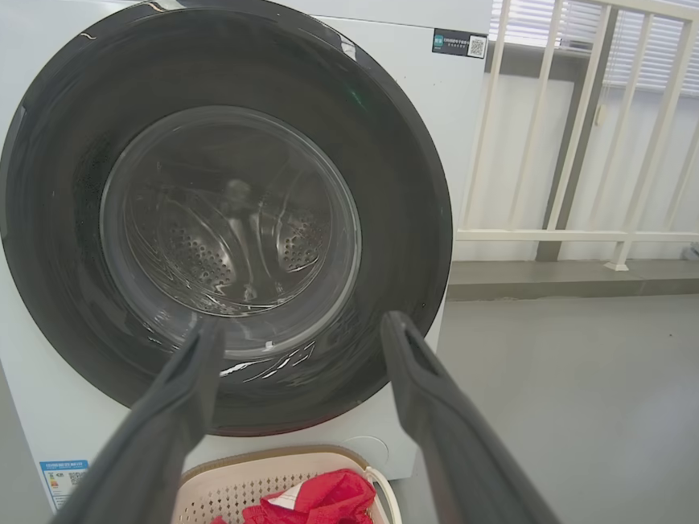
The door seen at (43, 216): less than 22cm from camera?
No.
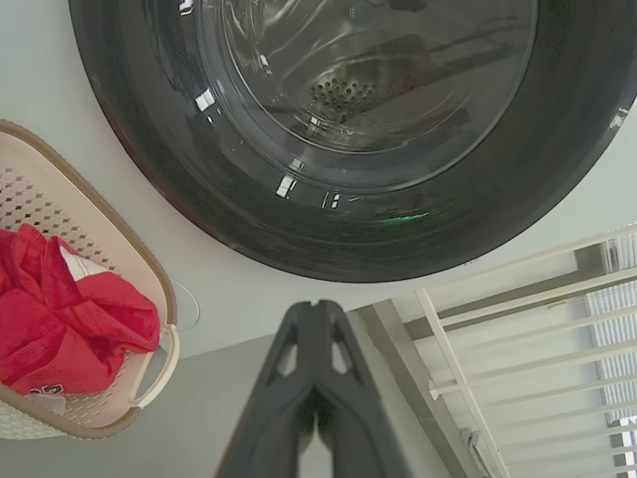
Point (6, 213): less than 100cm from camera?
Yes.
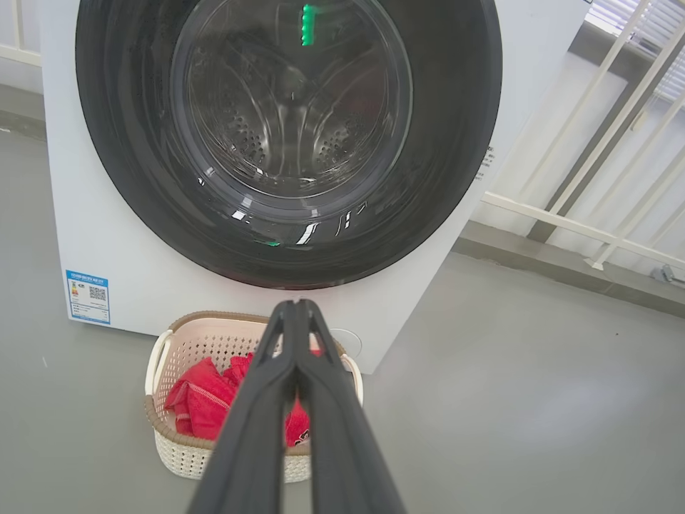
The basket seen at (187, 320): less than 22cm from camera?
No.
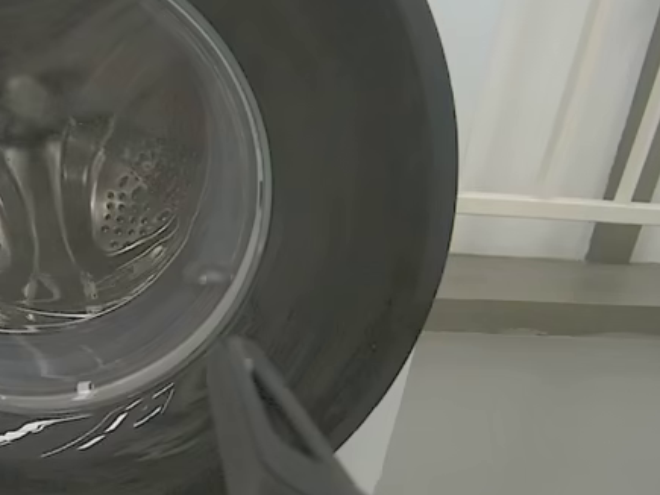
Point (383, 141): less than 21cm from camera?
No.
